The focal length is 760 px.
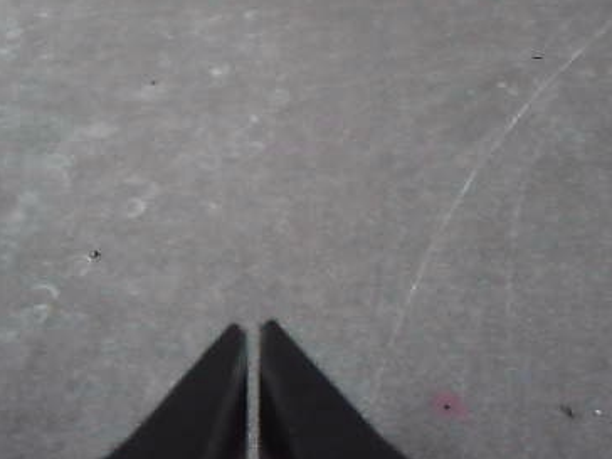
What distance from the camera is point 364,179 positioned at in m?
0.361

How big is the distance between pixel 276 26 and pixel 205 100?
0.352 feet

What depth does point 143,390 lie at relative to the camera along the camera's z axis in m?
0.266

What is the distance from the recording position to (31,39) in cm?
50.7

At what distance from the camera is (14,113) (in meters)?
0.425

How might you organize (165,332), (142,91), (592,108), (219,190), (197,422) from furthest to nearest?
(142,91) → (592,108) → (219,190) → (165,332) → (197,422)

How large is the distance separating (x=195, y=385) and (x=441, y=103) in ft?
1.106

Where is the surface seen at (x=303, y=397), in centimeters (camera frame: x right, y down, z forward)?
(0.0, 2.1, 9.7)

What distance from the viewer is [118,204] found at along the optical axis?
352 mm

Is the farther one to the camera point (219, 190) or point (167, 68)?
point (167, 68)

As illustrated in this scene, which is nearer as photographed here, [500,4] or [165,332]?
[165,332]

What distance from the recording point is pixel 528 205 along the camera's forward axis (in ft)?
1.116

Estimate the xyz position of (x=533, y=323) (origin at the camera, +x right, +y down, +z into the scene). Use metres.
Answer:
(0.082, 0.034, 0.286)

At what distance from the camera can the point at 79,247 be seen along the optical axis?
32.7 cm

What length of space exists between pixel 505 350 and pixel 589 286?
1.94 inches

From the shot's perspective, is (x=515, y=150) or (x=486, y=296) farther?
(x=515, y=150)

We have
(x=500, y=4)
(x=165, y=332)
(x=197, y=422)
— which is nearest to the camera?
(x=197, y=422)

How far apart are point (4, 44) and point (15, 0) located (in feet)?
0.269

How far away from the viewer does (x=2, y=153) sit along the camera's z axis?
39.2 cm

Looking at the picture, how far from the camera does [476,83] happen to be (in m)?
0.431

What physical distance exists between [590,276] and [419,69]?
0.186m

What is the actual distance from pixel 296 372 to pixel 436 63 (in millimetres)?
376

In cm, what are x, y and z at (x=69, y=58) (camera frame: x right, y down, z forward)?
(-15.4, -11.2, 48.0)
